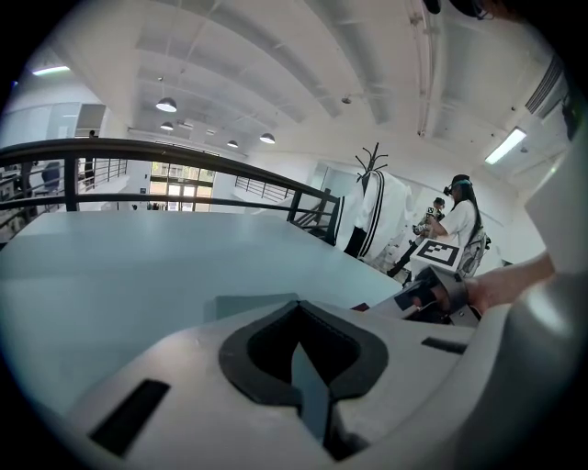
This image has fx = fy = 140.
### Find the distance between the spot located at <249, 306> and the camera. In inches, please.
8.1 inches

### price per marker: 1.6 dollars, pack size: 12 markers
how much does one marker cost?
1.6 dollars

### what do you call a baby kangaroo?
a joey

### Kindly provide the distance between the spot located at <249, 306> and point <170, 251>. In inches, please.
9.4 inches

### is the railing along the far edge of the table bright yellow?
no, it's black

### What's nearer the camera in this picture, point <405, 221> or point <370, 162>?
point <405, 221>

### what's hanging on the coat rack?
a white garment with dark stripes is hanging on it.

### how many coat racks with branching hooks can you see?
there's one coat rack.

